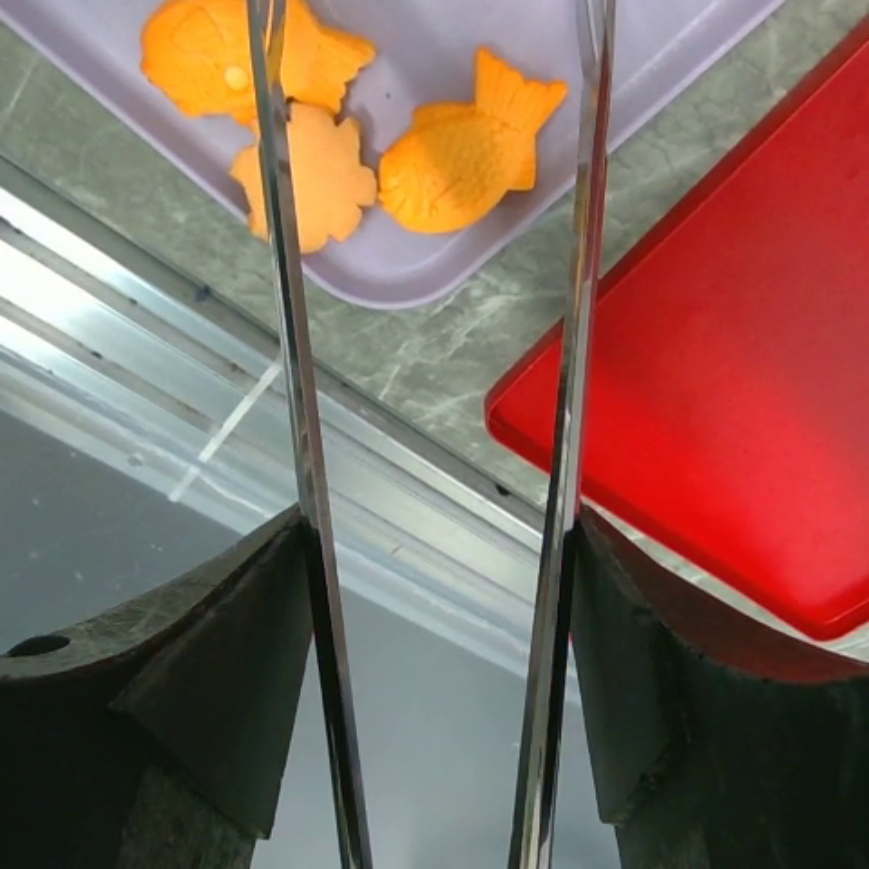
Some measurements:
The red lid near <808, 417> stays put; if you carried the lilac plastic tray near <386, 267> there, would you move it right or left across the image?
Right
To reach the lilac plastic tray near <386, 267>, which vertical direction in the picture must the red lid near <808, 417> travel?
Up
